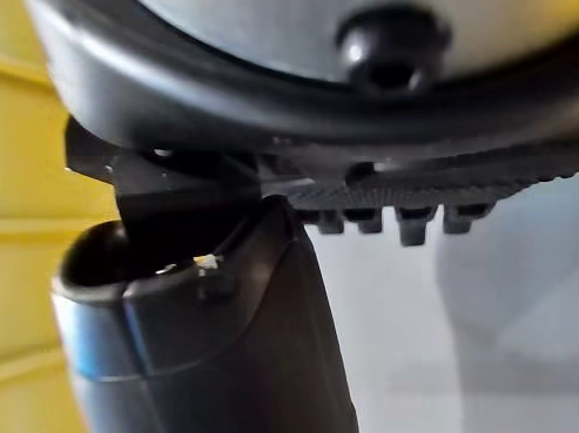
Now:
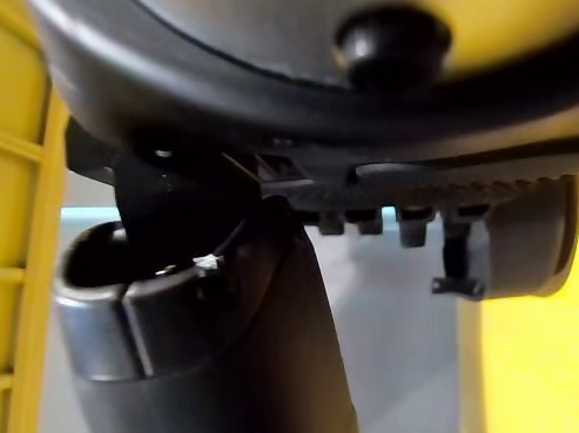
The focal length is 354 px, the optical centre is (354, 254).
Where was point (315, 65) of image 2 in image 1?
moved
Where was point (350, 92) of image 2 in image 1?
moved
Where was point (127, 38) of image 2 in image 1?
moved
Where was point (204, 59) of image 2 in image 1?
moved
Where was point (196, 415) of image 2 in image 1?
on the gripper
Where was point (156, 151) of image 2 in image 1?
on the gripper
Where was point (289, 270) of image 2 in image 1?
on the gripper
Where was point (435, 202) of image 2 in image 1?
on the gripper
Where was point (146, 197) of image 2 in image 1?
on the gripper
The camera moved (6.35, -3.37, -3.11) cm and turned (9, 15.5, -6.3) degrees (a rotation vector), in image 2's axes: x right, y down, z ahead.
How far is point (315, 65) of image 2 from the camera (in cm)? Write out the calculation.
Same point in image 1: it moved, so can't triangulate
Depth ≈ 5.5 cm
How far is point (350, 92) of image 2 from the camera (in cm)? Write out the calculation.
Same point in image 1: it moved, so can't triangulate
Depth ≈ 5.7 cm
